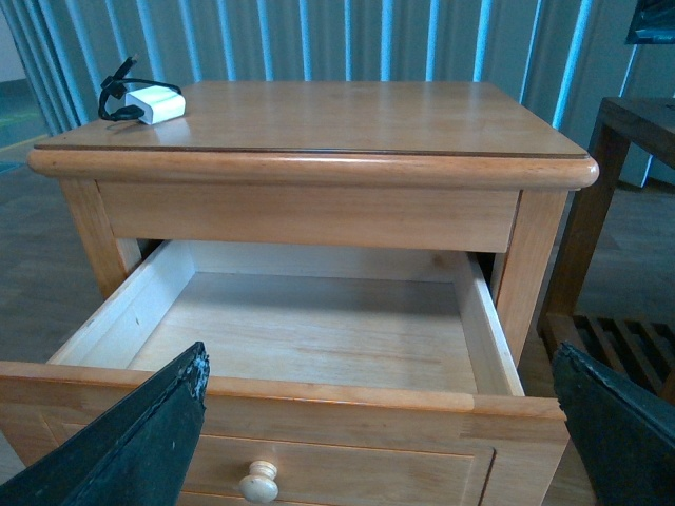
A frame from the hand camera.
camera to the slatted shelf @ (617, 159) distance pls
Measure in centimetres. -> 65.6 centimeters
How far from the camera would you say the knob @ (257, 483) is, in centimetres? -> 26.2 centimeters
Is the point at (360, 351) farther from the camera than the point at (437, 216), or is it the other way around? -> the point at (360, 351)
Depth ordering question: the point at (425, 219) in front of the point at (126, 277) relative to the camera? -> yes
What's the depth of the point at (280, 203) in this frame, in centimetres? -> 36.5 centimeters
